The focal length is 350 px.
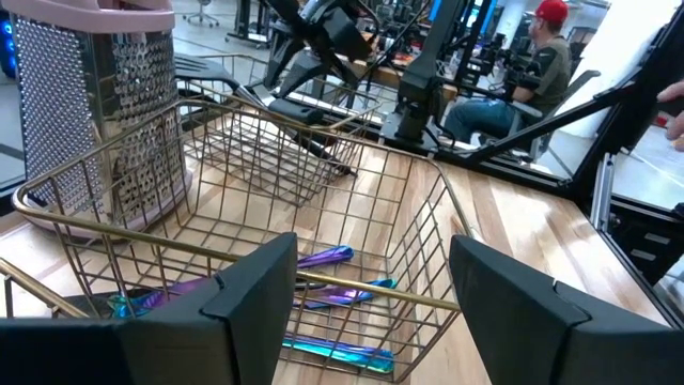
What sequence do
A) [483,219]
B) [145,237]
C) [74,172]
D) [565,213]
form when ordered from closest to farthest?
[145,237] → [74,172] → [483,219] → [565,213]

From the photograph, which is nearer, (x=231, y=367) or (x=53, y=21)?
(x=231, y=367)

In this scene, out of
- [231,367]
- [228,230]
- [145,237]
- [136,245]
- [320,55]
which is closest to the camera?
[231,367]

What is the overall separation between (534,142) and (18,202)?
2.775 feet

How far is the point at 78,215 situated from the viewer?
30.7 centimetres

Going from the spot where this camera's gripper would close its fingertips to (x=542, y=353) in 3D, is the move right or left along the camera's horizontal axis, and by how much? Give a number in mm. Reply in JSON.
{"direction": "right", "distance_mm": 27}

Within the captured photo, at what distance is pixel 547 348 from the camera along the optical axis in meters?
0.06

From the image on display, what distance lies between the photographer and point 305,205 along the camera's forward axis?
47.4 centimetres

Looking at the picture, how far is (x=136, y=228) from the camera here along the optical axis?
340 mm

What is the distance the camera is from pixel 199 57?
0.51 meters

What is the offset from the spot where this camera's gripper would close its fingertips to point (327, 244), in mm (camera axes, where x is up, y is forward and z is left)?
(-40, 304, 30)

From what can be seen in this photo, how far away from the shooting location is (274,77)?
0.46m

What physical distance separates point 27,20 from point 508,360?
35.4 centimetres

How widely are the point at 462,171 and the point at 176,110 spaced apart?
1.848ft

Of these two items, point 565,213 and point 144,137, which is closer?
point 144,137

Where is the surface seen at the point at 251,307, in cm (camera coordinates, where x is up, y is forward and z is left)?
(-2.2, 6.9, 1.9)

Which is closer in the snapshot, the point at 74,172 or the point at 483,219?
the point at 74,172

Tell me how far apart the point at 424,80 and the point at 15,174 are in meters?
2.09

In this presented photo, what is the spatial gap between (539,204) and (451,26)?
38.2cm

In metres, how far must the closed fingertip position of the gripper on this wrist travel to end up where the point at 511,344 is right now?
0.05

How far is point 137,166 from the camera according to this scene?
32.5 centimetres

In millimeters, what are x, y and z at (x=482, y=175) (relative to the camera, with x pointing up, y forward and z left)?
(41, 739, -296)

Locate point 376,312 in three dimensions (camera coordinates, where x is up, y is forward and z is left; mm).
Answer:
(-114, 335, -31)

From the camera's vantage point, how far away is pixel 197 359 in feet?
0.16

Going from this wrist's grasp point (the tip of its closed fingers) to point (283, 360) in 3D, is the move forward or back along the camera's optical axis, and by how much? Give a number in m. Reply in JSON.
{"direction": "forward", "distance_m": 0.161}

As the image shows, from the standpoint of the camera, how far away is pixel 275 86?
0.48 meters

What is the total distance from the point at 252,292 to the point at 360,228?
0.39 metres
